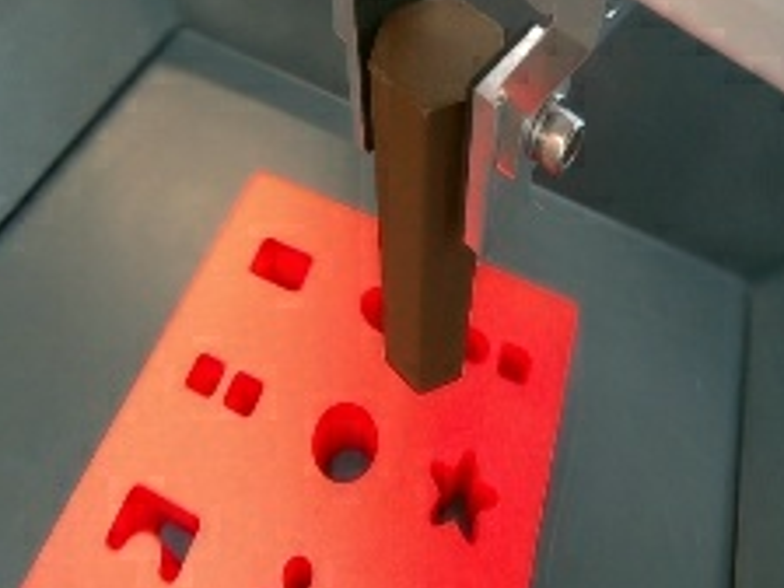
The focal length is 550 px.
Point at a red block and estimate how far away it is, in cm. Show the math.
Pixel: (267, 519)
Edges: (128, 401), (531, 570)
Apparent size = sqrt((531 - 128)^2 + (570 - 401)^2) = 437 px
Physical size ≈ 22.7 cm
Distance from the camera = focal length * physical size / apparent size = 550 * 22.7 / 437 = 28.6 cm
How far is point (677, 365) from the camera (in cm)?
38.4
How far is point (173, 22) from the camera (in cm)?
52.1
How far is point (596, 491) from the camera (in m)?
0.341
